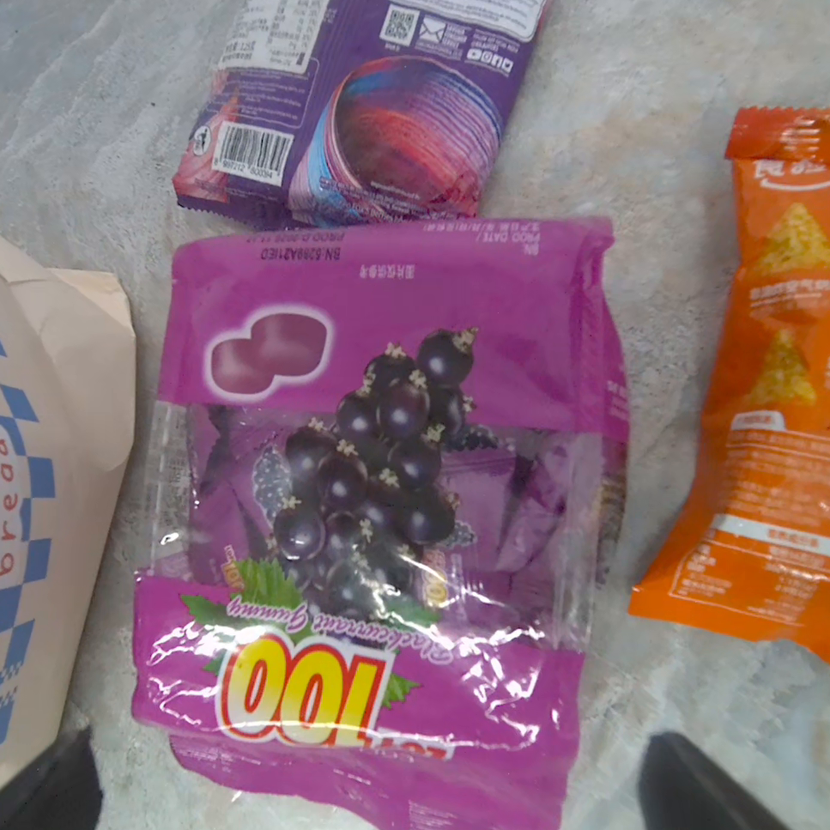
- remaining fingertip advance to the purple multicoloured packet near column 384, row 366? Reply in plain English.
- The approach-axis offset between the TCP and the purple multicoloured packet near column 384, row 366 is 8.9 centimetres.
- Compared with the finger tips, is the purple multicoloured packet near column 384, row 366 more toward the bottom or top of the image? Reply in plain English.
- The purple multicoloured packet near column 384, row 366 is nearer the top of the image than the finger tips.
